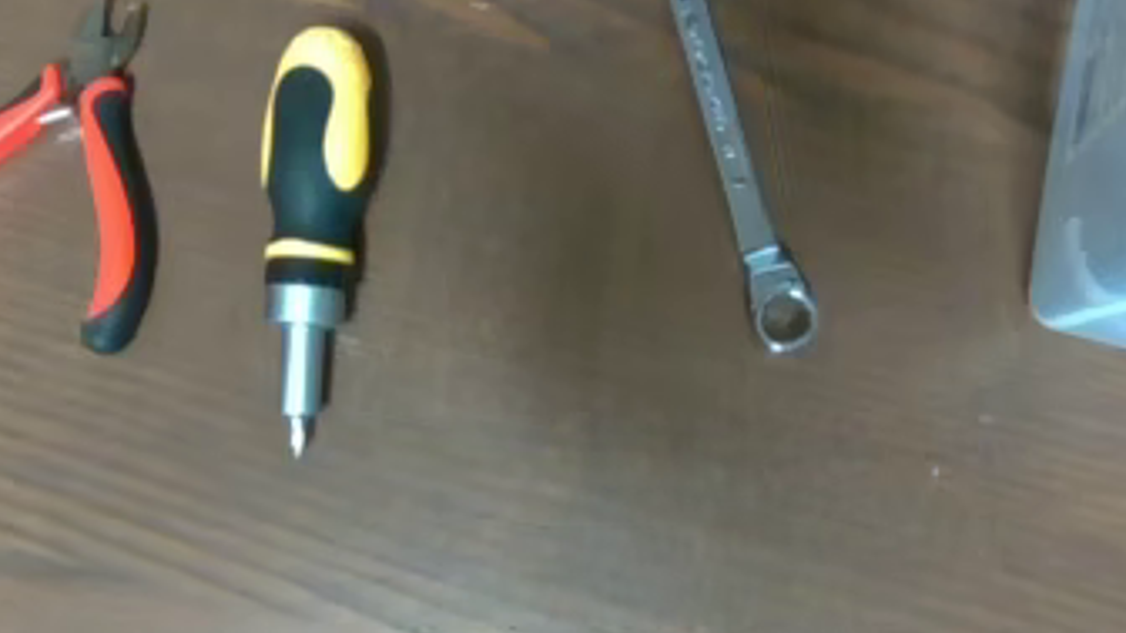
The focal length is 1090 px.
Before the grasp: does the yellow-and-black screwdriver @ (x=316, y=155) fit within a 10 mm grip aperture? Return a boolean. Answer: False
wondering how long the yellow-and-black screwdriver @ (x=316, y=155) is Answer: 108 mm.
Estimate the camera's range to the slim metal wrench @ (x=785, y=309). Answer: 316 mm.
Now find how far the yellow-and-black screwdriver @ (x=316, y=155) is from the slim metal wrench @ (x=785, y=309). Answer: 140 mm.
What's the depth of the yellow-and-black screwdriver @ (x=316, y=155) in this frame? Answer: 300 mm.
